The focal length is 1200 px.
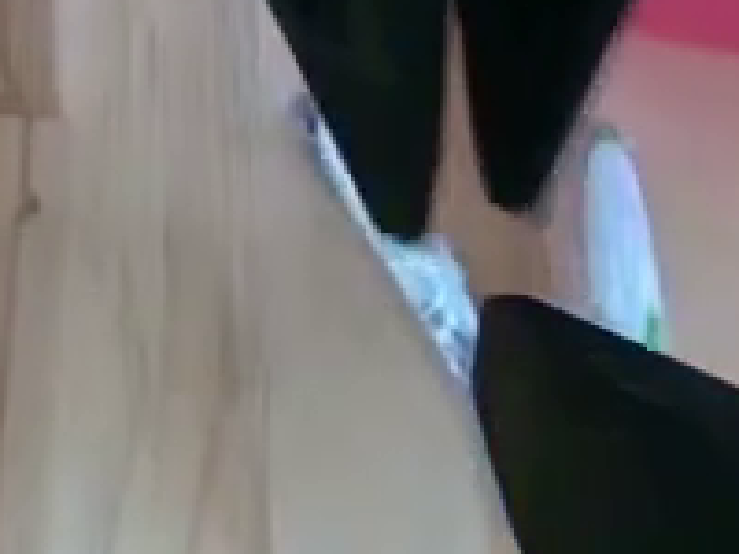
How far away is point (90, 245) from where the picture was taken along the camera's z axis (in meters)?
0.260

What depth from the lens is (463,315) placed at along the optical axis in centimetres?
28.2

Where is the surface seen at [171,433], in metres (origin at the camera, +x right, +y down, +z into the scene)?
(-0.041, 0.032, 0.248)

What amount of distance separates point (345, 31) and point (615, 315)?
0.117m

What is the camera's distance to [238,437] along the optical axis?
25.2 cm

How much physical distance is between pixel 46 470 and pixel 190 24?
12.0cm

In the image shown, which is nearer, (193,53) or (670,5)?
(193,53)

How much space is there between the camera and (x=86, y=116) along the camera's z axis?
27.5 centimetres

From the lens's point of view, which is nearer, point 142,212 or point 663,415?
point 663,415

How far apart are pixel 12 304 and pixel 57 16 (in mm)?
80

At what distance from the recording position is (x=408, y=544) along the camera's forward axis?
255 mm

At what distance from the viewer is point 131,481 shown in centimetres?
24.1

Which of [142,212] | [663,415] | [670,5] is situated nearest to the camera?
[663,415]

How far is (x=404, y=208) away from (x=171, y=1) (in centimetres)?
11.8

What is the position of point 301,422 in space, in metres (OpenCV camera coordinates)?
(-0.015, 0.030, 0.259)

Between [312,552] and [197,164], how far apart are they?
3.52 inches

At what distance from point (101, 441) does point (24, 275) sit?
40mm

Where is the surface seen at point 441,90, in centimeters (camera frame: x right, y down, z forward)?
(1.1, -3.0, 20.0)

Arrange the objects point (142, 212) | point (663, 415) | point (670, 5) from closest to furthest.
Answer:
point (663, 415), point (142, 212), point (670, 5)

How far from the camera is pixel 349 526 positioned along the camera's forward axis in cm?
25.2

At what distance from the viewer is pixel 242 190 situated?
27.9 cm

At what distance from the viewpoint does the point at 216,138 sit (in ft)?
0.930
